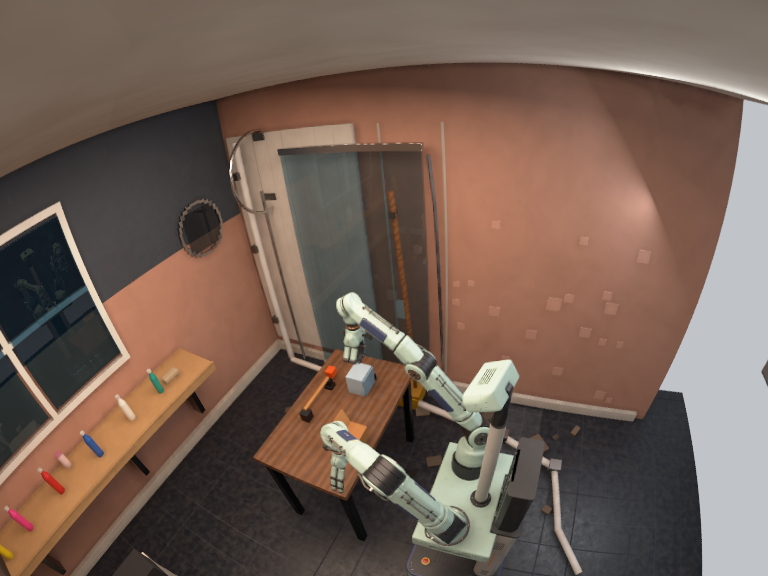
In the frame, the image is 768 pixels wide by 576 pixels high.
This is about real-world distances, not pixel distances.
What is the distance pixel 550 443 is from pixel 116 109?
3229mm

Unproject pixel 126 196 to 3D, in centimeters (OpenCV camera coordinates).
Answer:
(-175.4, -62.3, 205.4)

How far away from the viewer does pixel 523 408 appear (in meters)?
2.892

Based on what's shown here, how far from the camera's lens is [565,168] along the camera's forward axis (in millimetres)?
1907

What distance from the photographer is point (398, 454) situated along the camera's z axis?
8.798ft

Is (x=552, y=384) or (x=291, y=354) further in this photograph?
(x=291, y=354)

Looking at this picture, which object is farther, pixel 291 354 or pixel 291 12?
pixel 291 354

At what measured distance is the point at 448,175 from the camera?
88.04 inches

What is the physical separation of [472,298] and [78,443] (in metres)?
3.057

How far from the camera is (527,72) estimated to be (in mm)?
1706

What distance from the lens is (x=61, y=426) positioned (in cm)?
168.1

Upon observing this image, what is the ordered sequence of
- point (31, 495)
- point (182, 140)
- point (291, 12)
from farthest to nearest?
point (182, 140)
point (31, 495)
point (291, 12)

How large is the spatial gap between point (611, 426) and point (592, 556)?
3.861 ft

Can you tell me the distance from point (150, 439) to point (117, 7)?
317.6cm

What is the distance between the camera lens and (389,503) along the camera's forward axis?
7.621ft

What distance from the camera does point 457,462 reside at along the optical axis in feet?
4.802

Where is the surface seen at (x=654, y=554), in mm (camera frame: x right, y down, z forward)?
(1828, 1801, 1566)

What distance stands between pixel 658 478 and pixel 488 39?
10.139ft

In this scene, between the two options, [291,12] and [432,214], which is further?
[432,214]

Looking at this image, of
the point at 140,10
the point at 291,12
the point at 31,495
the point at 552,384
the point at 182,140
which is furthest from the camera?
the point at 552,384

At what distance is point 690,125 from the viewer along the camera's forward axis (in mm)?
1427

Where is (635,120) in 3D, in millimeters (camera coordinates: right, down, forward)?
(1390, -926, 1577)

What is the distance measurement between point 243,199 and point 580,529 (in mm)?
3676
